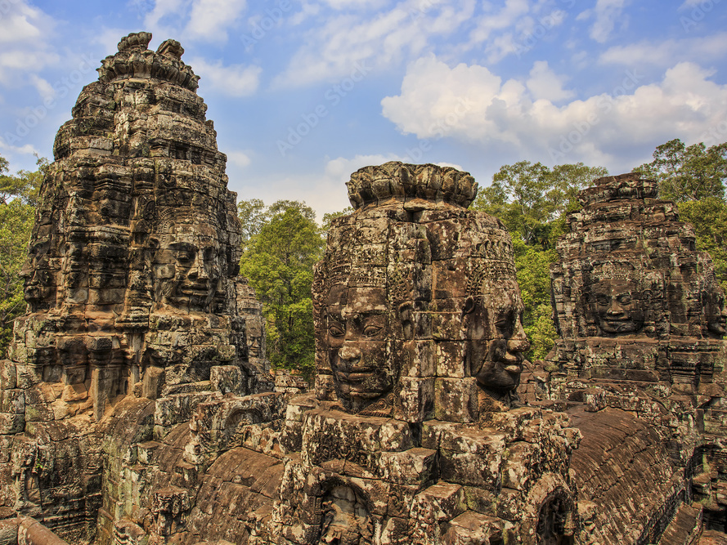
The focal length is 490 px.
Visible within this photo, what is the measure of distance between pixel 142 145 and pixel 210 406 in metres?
5.48

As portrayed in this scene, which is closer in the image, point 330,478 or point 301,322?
point 330,478

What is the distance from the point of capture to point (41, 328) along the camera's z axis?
8.18 metres

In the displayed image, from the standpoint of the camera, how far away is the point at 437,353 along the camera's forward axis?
408cm

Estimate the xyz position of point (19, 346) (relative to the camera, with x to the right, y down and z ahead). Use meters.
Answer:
(-5.83, 1.25, 8.40)

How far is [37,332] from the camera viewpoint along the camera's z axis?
820 cm

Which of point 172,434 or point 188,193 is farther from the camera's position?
point 188,193

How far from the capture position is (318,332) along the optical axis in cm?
463

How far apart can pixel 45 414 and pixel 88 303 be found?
6.28 feet

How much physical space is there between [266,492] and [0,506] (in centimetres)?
505

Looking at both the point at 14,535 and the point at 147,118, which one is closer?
the point at 14,535

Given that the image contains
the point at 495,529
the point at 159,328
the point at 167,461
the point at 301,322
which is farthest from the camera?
the point at 301,322

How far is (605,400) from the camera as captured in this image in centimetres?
784

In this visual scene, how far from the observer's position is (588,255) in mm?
10144

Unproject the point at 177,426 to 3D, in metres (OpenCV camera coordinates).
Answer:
(-2.74, 2.27, 7.28)

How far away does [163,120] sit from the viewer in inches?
367

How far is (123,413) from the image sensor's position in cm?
800

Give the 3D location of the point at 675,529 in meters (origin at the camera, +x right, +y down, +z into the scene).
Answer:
(4.20, 3.46, 6.54)

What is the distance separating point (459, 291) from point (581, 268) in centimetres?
701

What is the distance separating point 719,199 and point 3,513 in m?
30.9

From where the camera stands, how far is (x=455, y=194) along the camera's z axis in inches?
182

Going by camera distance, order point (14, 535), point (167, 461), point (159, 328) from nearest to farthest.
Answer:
point (14, 535) < point (167, 461) < point (159, 328)

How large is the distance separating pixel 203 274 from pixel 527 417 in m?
6.34
